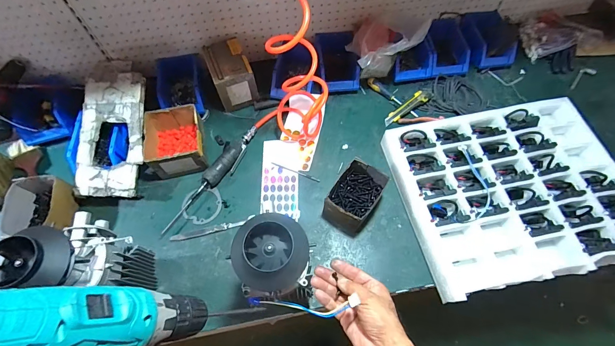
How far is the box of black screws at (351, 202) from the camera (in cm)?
74.3
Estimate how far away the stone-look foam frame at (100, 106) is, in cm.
77.0
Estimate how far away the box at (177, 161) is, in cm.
80.8
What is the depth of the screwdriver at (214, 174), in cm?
80.2
